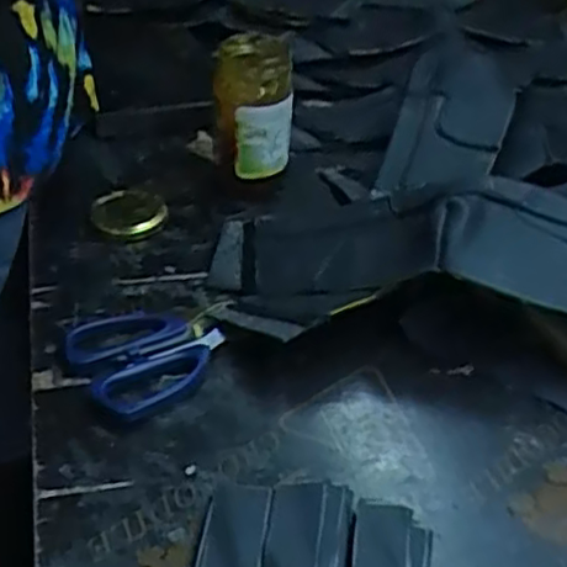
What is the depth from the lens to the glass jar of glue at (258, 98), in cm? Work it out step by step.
Edges: (253, 33), (253, 181)
Real size across the view: about 11.3 cm
Size in the image = 181 - 33 = 148 px
Focal length: about 810 px
Distance = focal length * real size / size in the image = 810 * 11.3 / 148 = 61.8 cm
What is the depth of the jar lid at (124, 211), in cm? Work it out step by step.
Edges: (89, 214), (168, 214)
Real size across the view: about 6.0 cm
Size in the image = 168 - 89 = 79 px
Distance = focal length * real size / size in the image = 810 * 6.0 / 79 = 61.5 cm
